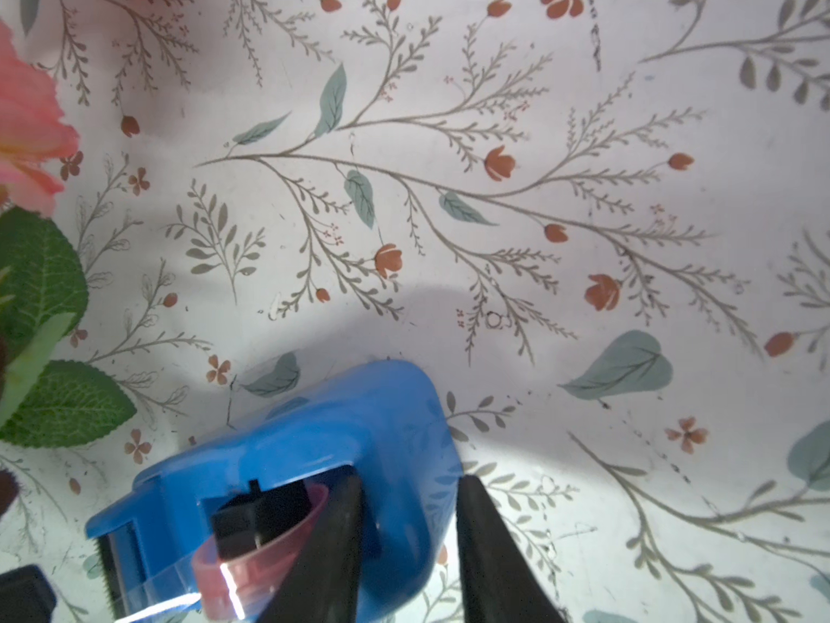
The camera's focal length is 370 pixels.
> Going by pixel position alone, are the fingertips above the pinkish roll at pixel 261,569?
Yes.
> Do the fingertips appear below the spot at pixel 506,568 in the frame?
No.
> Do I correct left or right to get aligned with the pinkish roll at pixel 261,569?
Left.
